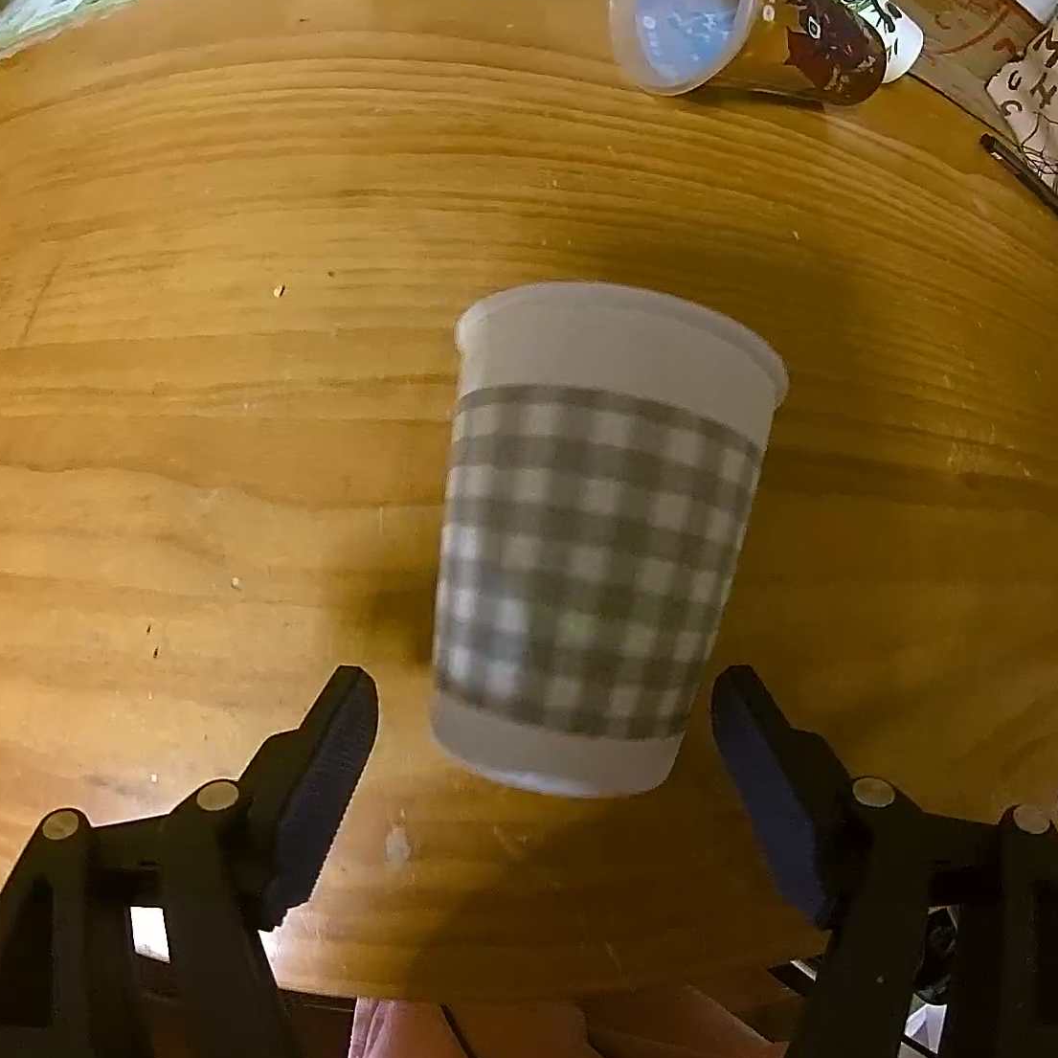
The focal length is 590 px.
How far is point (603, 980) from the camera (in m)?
0.132
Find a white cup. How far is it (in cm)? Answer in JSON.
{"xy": [614, 413], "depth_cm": 8.8}
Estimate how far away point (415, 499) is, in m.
0.150
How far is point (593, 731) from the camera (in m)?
0.091
